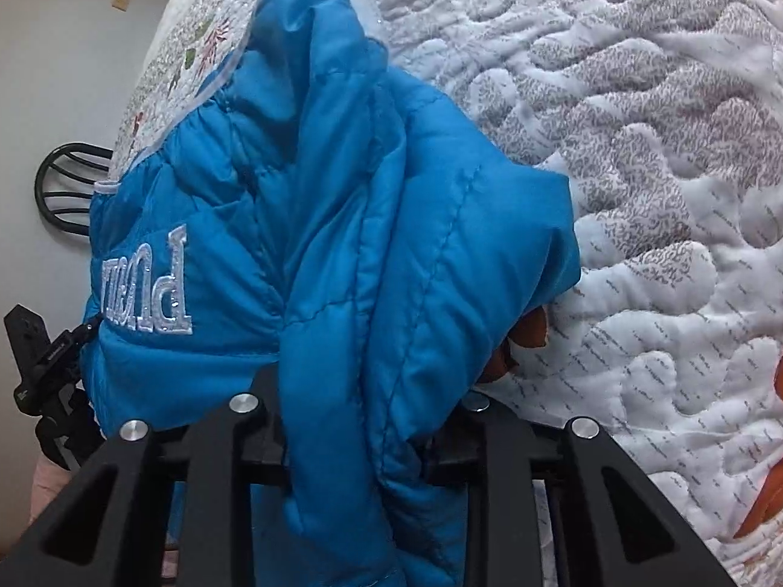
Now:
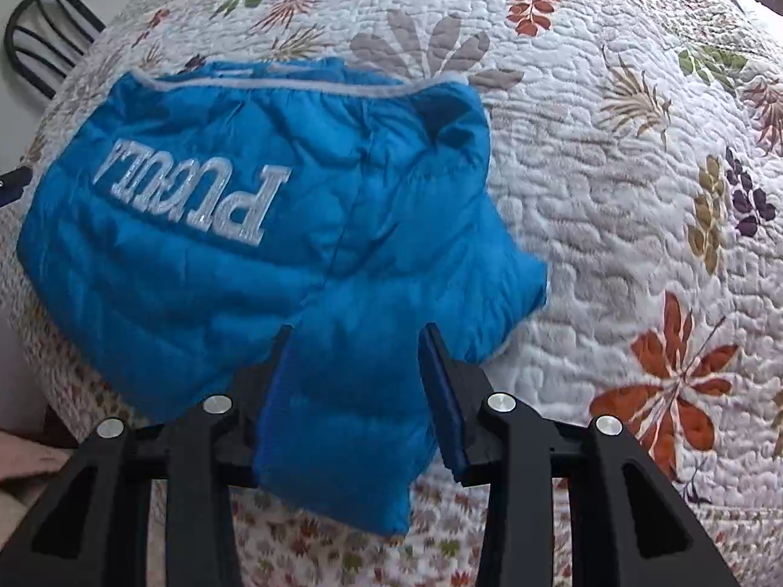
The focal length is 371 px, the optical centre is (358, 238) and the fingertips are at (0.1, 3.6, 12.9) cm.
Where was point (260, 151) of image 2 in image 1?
[170, 215]
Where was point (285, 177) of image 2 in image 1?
[184, 237]
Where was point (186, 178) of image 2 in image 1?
[132, 278]
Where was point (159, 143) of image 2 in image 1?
[121, 249]
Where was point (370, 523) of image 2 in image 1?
out of view
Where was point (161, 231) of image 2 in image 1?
[131, 345]
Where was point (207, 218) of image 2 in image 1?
[149, 317]
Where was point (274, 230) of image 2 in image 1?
[197, 307]
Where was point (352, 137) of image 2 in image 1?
[224, 148]
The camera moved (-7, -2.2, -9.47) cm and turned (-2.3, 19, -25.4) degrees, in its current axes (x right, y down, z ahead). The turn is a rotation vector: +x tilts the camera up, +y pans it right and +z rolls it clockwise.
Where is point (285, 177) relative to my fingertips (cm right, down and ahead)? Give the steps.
Match in image 1: (184, 237)
Lens distortion: small
With the camera's turn undone = (184, 237) rotated by (2.3, -19, 25.4) degrees = (29, 95)
Shift in x = 29 − 285 = -256 px
Pixels from centre = 29 − 358 = -329 px
Depth = (focal length × move right − pixels from centre × move ahead) ÷ shift = (371 × (-7) − (-329) × (-9.47)) ÷ (-256) = (-2597 − 3115.63) ÷ (-256) = -5712.63 ÷ (-256) = 22.3 cm
Right of the camera ≈ -4.5 cm
Down from the camera ≈ -3.8 cm
From the fingertips = (right, down, depth) − fingertips = (-4.5, -3.8, 22.3) − (0.1, 3.6, 12.9) = (-4.6, -7.4, 9.4) cm
Between the fingers? no
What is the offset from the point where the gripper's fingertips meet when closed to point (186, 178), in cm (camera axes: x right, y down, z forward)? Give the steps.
Match in image 1: (132, 278)
Lens distortion: too large to triangulate
Depth ≈ 24.0 cm
Right of the camera ≈ -12.2 cm
Down from the camera ≈ -4.3 cm
From the fingertips = (right, down, depth) − fingertips = (-12.2, -4.3, 24.0) − (0.1, 3.6, 12.9) = (-12.3, -7.9, 11.1) cm
Between the fingers? no
